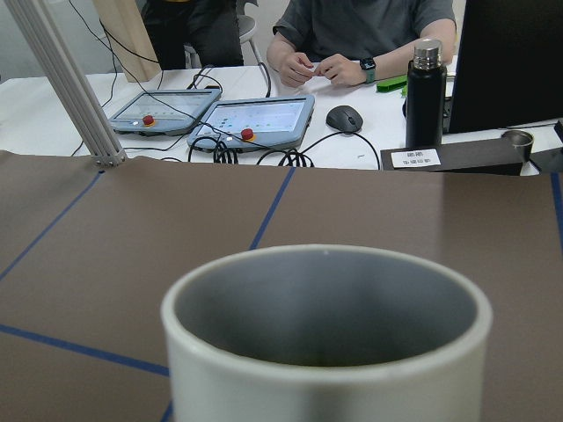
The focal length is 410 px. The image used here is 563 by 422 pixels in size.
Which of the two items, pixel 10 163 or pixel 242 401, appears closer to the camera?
pixel 242 401

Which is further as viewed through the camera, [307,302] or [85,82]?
[85,82]

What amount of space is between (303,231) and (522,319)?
29.4cm

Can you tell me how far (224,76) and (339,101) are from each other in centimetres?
46.7

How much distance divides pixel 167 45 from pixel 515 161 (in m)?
1.598

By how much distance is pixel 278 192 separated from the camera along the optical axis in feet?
2.242

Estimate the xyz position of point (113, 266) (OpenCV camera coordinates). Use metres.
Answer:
(-0.259, 0.087, 0.622)

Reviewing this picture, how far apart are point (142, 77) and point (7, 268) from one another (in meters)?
0.981

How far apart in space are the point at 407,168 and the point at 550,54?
260mm

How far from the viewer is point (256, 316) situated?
0.147 m

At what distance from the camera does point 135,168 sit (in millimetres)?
823

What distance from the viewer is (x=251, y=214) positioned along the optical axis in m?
0.652

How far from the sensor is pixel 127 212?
720mm

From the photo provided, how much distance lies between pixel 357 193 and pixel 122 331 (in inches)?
15.36

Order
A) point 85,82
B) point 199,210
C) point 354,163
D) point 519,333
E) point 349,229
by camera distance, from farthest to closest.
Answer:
point 354,163 > point 85,82 > point 199,210 > point 349,229 > point 519,333

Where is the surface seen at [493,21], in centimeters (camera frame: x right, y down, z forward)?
(27.5, -24.6, 53.0)

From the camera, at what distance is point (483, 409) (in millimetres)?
381

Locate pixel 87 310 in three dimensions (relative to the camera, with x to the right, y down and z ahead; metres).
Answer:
(-0.271, 0.141, 0.564)

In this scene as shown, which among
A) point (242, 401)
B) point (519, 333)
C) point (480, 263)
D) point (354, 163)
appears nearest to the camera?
point (242, 401)

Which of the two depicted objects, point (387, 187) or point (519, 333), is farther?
point (387, 187)

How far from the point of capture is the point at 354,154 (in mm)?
893

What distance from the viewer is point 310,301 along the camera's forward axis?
0.486ft

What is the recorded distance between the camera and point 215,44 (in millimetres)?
1595
